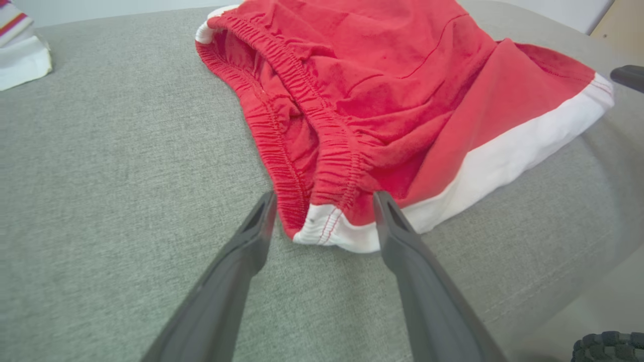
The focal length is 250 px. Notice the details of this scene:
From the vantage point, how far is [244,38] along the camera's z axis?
0.17 metres

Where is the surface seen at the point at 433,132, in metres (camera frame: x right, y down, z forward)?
(0.068, -0.037, 0.149)

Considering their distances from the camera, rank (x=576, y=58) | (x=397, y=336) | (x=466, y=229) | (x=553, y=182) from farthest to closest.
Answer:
(x=576, y=58) > (x=553, y=182) > (x=466, y=229) > (x=397, y=336)

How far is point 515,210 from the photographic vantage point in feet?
0.54

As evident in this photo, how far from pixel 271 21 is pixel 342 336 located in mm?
214

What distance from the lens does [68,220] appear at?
12.4cm

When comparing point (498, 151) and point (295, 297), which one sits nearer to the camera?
point (295, 297)

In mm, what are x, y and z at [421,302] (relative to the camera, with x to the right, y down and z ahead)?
(27, 30, 66)

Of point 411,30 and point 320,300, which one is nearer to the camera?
point 320,300

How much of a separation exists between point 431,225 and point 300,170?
8.6 cm

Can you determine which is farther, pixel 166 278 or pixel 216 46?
pixel 216 46

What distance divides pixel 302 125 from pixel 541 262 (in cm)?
17.6

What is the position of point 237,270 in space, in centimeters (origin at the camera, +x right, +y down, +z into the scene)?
(-2.6, 2.3, 7.4)

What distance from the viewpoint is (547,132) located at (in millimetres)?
181

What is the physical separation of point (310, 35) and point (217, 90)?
0.274 ft

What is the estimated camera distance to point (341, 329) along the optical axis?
115 millimetres

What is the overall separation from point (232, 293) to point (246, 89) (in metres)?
0.15

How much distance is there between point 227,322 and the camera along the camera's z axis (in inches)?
2.51

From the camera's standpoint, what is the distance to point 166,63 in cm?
20.4

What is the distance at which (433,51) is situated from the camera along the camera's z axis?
0.17m

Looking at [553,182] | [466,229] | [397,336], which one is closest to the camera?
[397,336]

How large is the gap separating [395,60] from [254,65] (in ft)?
0.35

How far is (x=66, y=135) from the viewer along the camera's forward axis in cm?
15.3
